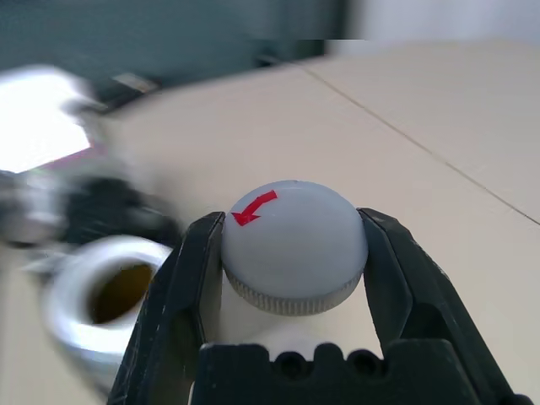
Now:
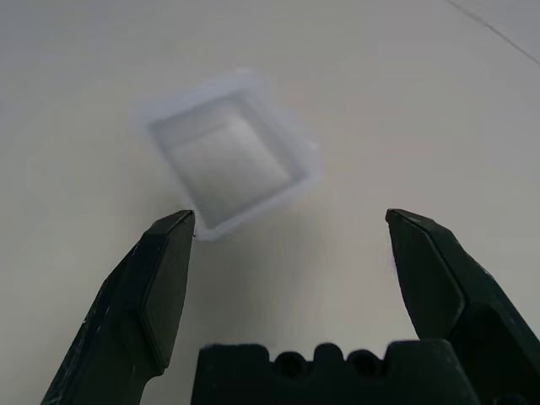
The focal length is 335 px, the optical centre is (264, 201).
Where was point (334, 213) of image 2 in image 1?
out of view
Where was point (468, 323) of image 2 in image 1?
on the gripper
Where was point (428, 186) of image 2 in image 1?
out of view
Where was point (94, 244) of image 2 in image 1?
out of view
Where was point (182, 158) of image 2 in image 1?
hidden
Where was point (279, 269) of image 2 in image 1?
out of view
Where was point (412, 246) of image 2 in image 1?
on the gripper
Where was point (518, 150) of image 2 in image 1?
out of view
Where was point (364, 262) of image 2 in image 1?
out of view
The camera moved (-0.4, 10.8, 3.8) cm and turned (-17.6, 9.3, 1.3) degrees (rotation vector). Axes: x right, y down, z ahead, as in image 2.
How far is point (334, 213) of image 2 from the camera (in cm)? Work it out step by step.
Match in image 1: out of view, so can't triangulate
Estimated depth ≈ 26.4 cm
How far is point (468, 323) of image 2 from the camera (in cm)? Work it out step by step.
Match in image 1: it moves with the camera, so can't triangulate
Estimated depth ≈ 7.6 cm
